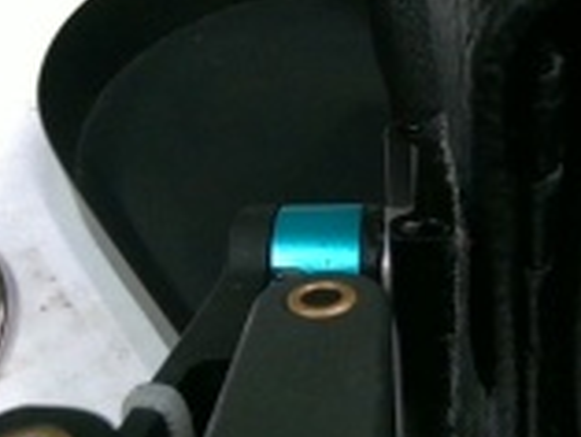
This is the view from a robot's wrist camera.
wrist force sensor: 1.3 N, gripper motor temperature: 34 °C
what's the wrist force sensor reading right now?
1.3 N

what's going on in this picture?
it's a blurry close-up of dark mechanical parts with a shiny teal cylinder between them, next to a big black curved shape over a pale, marked surface.

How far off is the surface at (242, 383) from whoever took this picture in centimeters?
6.7 cm

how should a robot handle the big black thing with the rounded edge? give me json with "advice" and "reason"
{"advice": "approach slowly and get a clearer view before gripping it by an edge", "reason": "it's dark and partly hidden, so its full shape and what it's made of are hard to judge"}

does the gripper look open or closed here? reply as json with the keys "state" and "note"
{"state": "unclear", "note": "dark mechanical parts are in view, but i can't make out a pair of fingertips well enough to tell"}

